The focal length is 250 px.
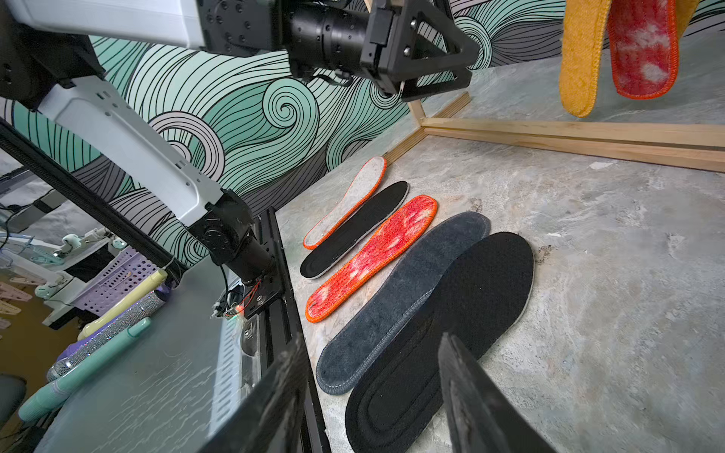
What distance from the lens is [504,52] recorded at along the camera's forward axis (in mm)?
672

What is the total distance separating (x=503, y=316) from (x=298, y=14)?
1.100 feet

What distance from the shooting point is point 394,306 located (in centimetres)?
28.9

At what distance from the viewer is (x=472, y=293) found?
0.827ft

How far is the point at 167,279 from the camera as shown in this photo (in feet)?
2.26

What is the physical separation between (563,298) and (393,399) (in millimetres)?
166

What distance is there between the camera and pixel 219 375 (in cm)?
35.7

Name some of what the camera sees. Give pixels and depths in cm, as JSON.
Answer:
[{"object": "red-white insole", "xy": [643, 51], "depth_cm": 28.4}]

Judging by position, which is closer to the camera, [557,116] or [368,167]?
[557,116]

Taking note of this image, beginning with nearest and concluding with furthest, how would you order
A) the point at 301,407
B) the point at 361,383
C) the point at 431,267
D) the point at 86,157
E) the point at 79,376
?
the point at 301,407 < the point at 361,383 < the point at 431,267 < the point at 79,376 < the point at 86,157

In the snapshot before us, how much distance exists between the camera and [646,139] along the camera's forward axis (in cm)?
25.0

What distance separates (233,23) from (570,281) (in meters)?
0.39

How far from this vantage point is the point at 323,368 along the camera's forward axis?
275 mm

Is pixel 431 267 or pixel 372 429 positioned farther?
pixel 431 267

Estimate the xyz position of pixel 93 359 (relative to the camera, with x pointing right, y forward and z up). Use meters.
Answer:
(-0.594, 0.546, -0.272)

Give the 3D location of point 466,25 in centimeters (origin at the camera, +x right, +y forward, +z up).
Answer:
(27.8, 72.4, 52.7)

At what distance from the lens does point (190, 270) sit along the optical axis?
0.72m

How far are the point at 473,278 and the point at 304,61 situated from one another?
11.10 inches
